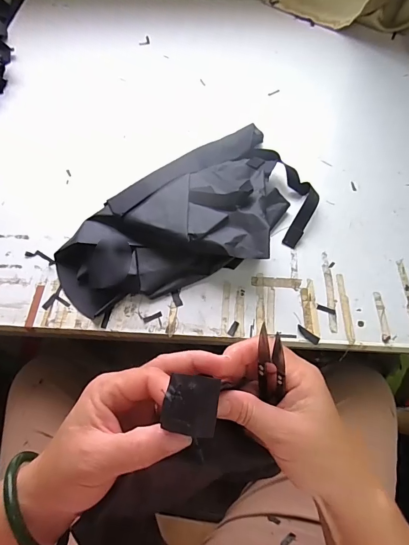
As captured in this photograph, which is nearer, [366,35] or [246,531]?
[246,531]

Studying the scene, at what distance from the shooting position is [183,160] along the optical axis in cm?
55.8

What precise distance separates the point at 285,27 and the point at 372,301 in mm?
686

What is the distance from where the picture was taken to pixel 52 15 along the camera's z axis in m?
0.821

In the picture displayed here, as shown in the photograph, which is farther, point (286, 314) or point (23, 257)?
point (23, 257)

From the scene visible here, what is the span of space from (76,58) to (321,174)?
0.565m

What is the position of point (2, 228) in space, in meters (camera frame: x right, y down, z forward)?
(-0.310, -0.067, 0.547)

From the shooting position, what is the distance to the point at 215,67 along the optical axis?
738 millimetres

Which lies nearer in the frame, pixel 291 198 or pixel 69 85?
pixel 291 198

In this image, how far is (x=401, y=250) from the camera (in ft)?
1.699

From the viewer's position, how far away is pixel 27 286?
1.629 feet

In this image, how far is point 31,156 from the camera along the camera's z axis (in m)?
0.622

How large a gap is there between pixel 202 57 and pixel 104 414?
2.505 ft

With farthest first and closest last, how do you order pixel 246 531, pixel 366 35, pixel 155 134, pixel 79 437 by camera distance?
pixel 366 35, pixel 155 134, pixel 246 531, pixel 79 437

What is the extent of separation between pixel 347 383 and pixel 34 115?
717 mm

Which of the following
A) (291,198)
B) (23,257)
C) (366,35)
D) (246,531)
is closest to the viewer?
(246,531)

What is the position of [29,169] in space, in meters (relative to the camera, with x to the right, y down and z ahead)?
(-0.299, -0.177, 0.608)

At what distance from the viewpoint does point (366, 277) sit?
0.498m

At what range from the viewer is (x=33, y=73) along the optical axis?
729 millimetres

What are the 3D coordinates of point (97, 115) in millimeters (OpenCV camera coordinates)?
(-202, -297, 672)

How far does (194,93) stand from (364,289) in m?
0.490

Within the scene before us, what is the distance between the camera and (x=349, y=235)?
532 mm

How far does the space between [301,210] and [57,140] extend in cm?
44.7
